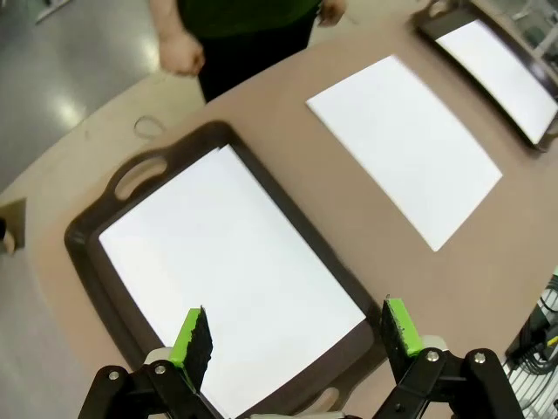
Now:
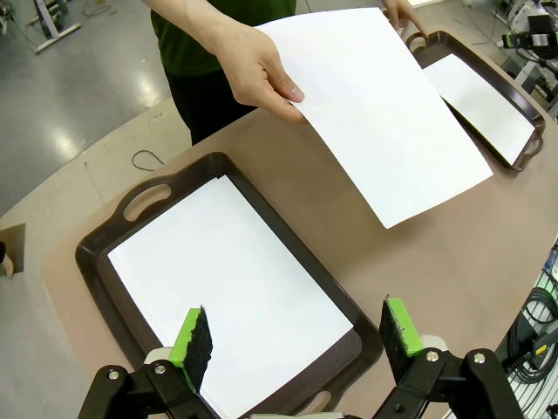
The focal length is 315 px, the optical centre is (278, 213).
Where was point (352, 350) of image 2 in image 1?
[363, 343]
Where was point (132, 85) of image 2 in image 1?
[135, 49]
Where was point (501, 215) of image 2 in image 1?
[525, 198]
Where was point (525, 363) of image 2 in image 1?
[535, 354]
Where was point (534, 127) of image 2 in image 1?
[556, 106]
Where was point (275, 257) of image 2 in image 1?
[282, 239]
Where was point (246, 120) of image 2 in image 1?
[249, 85]
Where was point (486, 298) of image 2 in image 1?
[506, 288]
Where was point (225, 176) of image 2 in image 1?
[228, 146]
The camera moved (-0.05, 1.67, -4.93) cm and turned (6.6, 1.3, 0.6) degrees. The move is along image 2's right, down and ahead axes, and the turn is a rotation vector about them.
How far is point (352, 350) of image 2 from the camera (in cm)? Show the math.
Match in image 1: (363, 343)
Lens distortion: too large to triangulate
Depth ≈ 39.4 cm
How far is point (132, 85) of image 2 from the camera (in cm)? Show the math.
Match in image 1: (135, 49)
Lens distortion: too large to triangulate
Depth ≈ 169.5 cm
